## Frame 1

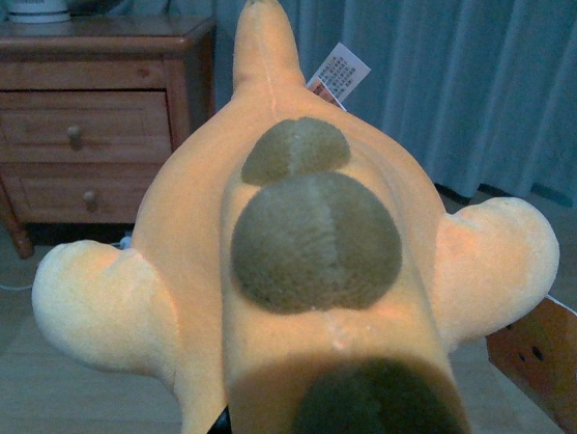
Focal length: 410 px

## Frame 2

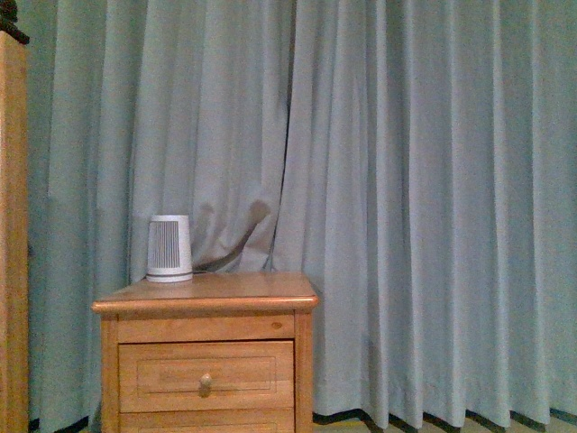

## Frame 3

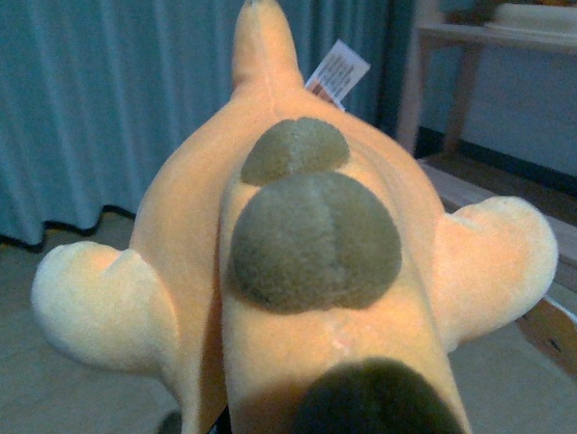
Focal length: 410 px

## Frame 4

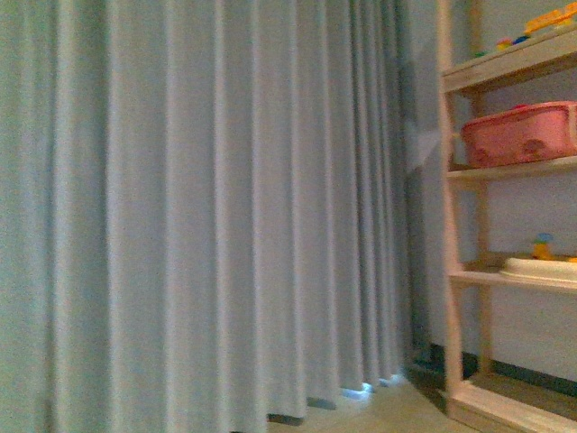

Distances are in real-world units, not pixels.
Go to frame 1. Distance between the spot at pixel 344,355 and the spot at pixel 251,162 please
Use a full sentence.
The distance of the spot at pixel 344,355 from the spot at pixel 251,162 is about 0.039 m.
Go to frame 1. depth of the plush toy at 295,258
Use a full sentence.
Relative to the camera, the plush toy at 295,258 sits at a depth of 0.063 m.
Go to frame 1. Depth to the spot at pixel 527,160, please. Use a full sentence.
The spot at pixel 527,160 is at a depth of 1.174 m.
